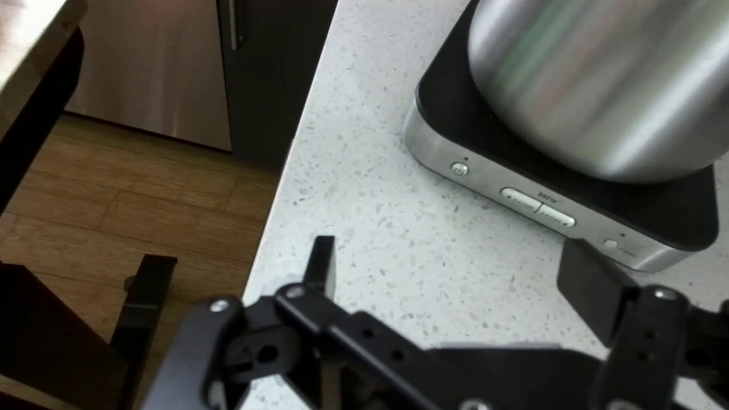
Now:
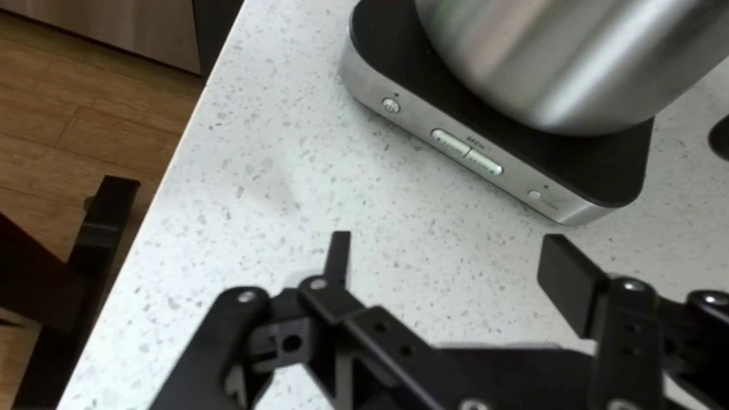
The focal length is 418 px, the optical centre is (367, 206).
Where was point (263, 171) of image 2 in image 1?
[346, 240]
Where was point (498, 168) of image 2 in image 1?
[570, 220]
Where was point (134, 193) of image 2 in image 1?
[171, 269]
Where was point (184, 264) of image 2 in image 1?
hidden
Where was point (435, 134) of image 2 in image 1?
[505, 192]
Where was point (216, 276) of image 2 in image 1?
hidden
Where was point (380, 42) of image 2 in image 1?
[445, 113]
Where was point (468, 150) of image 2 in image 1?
[540, 205]
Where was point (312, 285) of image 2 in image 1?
on the gripper
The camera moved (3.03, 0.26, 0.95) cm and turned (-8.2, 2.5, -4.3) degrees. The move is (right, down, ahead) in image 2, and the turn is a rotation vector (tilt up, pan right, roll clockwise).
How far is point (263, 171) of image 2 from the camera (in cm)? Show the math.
In image 1: (346, 240)
Lens distortion: small
Without the rotation = (346, 240) rotated by (8.2, -2.5, 4.3) degrees = (327, 178)
Parallax in x = 327 − 263 = 64 px
Pixels from centre = 327 − 367 = -40 px
Depth = (focal length × move right − pixels from centre × move ahead) ÷ parallax = (418 × 3.03 − (-40) × 0.95) ÷ 64 = (1266.54 − (-38)) ÷ 64 = 1304.54 ÷ 64 = 20.4 cm
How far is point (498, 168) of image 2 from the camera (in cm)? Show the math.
In image 1: (570, 220)
Lens distortion: small
Without the rotation = (570, 220) rotated by (8.2, -2.5, 4.3) degrees = (549, 175)
Parallax in x = 549 − 498 = 51 px
Pixels from centre = 549 − 367 = 182 px
Depth = (focal length × move right − pixels from centre × move ahead) ÷ parallax = (418 × 3.03 − 182 × 0.95) ÷ 51 = (1266.54 − 172.9) ÷ 51 = 1093.64 ÷ 51 = 21.4 cm
